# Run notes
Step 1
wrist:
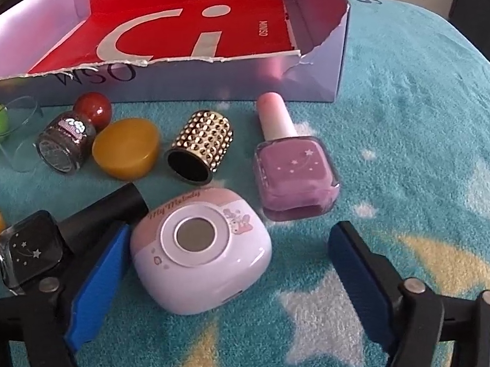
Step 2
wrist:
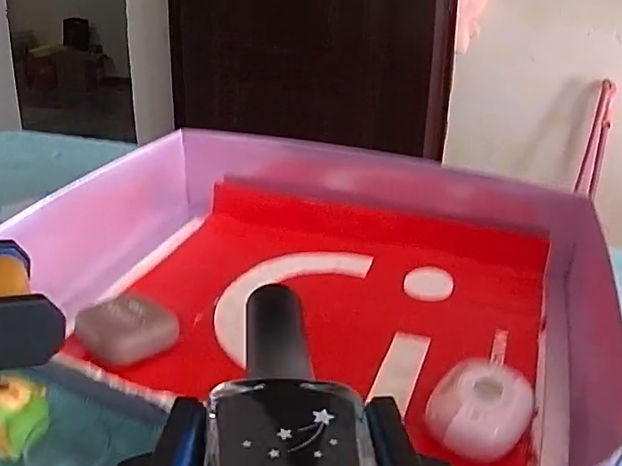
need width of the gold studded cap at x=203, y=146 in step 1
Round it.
1 inch
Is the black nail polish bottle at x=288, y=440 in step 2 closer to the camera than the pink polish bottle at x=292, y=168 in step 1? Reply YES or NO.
YES
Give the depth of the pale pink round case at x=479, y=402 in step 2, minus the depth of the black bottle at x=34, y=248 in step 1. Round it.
5 inches
